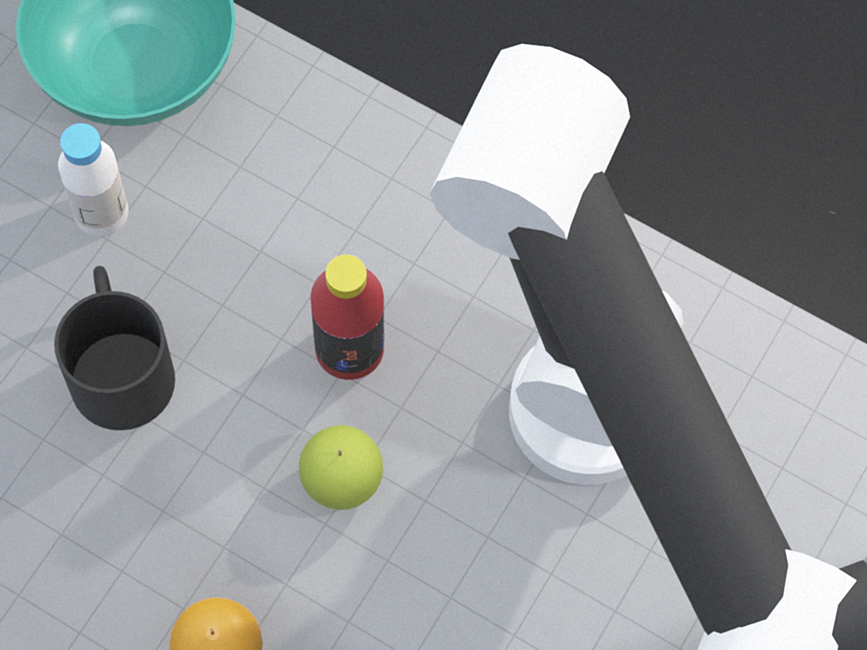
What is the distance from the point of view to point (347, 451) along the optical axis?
1.557 meters

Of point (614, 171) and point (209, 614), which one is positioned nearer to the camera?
point (209, 614)

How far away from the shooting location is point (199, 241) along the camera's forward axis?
1.688 m

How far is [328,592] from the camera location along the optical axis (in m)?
1.576

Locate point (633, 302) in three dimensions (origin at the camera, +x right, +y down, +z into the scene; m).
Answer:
(0.122, -0.013, 1.259)

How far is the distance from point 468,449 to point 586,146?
0.423 metres

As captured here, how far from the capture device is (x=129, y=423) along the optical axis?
5.287 ft

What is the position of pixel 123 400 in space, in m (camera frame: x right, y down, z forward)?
(-0.236, 0.057, 1.565)

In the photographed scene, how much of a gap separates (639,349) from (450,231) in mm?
463

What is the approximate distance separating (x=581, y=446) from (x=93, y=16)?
0.566 metres

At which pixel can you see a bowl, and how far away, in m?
[125,54], 1.751 m

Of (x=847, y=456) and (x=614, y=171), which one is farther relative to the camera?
(x=614, y=171)

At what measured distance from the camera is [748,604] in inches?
49.44

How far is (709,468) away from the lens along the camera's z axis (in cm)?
125.7

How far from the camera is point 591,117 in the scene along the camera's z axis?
126.2 centimetres

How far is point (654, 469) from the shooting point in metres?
1.262

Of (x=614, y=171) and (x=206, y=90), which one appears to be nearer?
(x=206, y=90)

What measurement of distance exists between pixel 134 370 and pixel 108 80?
266 millimetres
